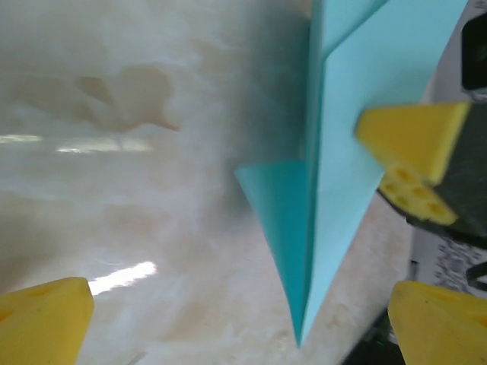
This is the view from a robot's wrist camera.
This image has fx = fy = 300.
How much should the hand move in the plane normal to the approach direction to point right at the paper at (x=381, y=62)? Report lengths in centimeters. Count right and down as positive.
5.8, -6.4
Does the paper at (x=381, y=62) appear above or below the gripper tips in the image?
above
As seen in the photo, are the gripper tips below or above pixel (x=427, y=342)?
above
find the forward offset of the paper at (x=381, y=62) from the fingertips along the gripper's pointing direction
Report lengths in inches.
2.5
